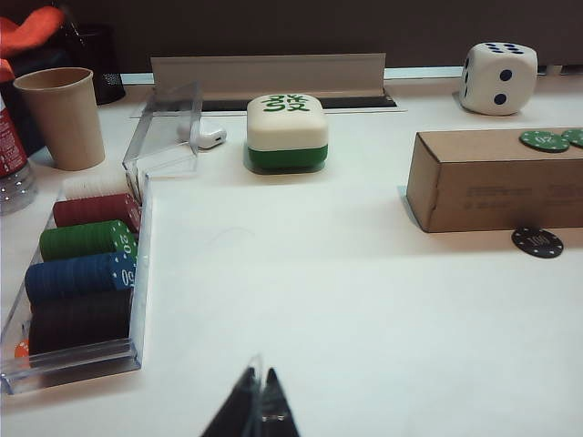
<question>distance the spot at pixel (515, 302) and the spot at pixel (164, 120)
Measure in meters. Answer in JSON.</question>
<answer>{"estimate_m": 0.471}</answer>
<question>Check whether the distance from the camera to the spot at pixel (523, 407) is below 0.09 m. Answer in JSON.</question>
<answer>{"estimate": false}</answer>
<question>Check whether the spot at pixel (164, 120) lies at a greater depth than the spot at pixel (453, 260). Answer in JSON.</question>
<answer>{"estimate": true}</answer>
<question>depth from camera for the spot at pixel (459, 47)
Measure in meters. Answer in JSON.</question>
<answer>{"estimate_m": 0.691}</answer>
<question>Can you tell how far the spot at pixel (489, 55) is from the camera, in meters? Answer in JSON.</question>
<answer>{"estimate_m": 0.547}</answer>
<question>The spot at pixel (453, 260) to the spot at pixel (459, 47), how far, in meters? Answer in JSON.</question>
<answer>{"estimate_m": 0.504}</answer>
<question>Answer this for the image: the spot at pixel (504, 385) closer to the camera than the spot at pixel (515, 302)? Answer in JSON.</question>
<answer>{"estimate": true}</answer>
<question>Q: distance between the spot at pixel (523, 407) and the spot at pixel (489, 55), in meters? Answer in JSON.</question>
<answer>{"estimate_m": 0.471}</answer>
